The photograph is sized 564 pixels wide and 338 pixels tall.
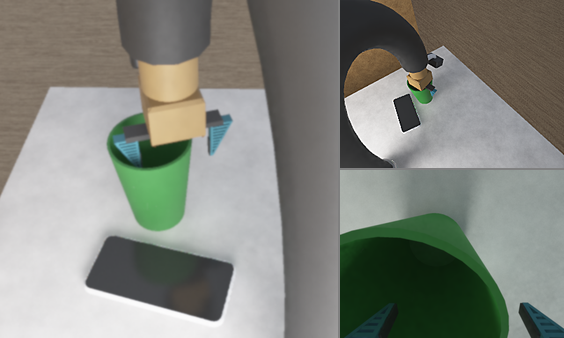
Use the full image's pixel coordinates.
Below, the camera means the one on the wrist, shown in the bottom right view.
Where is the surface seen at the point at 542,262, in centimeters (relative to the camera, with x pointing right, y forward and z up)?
(9.9, 17.6, -0.9)

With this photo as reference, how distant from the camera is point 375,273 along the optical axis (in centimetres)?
11.3

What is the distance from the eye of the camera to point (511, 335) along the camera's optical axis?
0.721 feet

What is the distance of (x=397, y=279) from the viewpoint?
0.442 ft

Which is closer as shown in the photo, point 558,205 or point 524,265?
point 558,205

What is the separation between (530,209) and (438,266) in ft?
0.36

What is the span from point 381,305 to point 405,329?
0.02 metres

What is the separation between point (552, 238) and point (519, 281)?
0.06 metres

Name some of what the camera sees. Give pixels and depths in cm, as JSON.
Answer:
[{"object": "cup", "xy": [419, 281], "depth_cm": 15.2}]

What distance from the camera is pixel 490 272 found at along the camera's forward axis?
0.18 m

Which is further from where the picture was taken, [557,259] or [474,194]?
[557,259]

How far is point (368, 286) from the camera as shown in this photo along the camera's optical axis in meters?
0.10

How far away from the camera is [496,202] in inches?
6.05

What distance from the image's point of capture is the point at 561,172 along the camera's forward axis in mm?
142

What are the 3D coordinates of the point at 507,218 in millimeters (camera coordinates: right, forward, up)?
(55, 159, 35)

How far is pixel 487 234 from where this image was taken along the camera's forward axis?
166 mm
